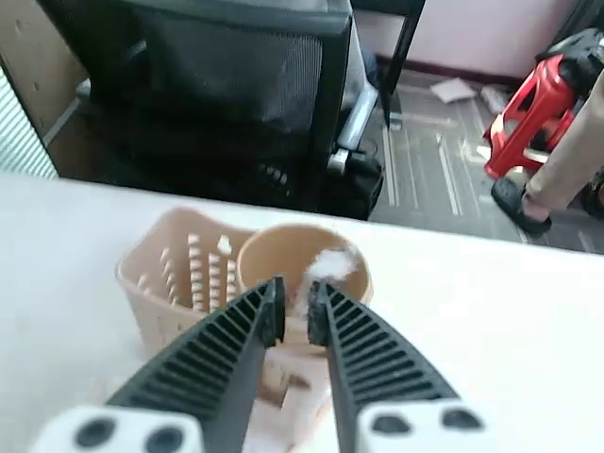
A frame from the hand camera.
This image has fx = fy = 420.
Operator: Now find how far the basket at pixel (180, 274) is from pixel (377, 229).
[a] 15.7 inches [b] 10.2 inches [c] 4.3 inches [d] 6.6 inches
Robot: [b]
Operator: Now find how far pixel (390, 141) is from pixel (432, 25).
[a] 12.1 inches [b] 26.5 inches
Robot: [b]
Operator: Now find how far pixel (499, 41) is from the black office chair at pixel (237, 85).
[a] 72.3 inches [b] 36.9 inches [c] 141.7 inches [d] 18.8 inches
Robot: [a]
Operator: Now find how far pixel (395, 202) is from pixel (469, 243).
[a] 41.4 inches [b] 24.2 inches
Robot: [a]
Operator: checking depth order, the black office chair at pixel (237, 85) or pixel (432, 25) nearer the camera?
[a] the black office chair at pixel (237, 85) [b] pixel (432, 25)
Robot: [a]
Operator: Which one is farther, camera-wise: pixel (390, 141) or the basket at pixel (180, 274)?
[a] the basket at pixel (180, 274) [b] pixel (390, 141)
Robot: [b]
